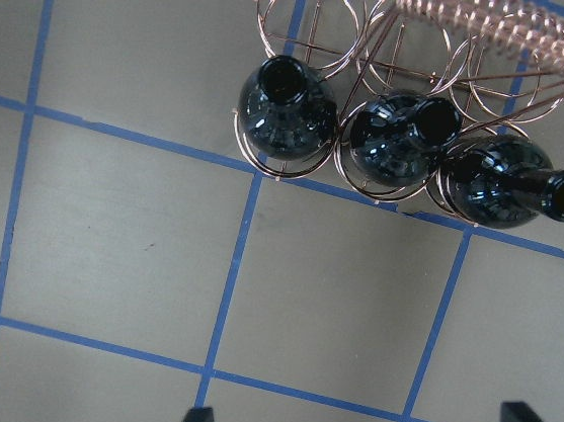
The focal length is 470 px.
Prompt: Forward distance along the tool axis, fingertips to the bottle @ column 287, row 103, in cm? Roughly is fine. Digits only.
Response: 10

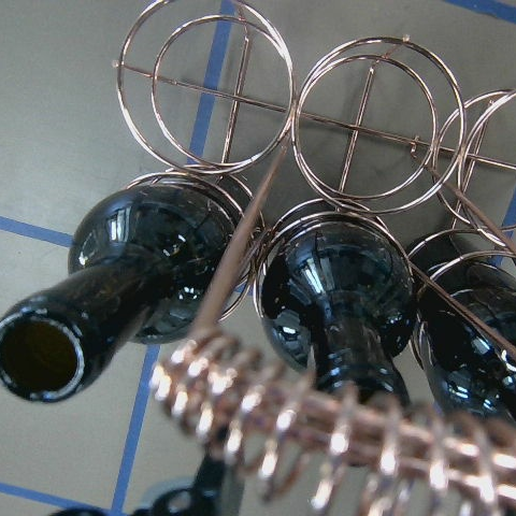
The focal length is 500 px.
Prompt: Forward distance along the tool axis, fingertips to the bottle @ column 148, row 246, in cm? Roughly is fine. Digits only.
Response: 4

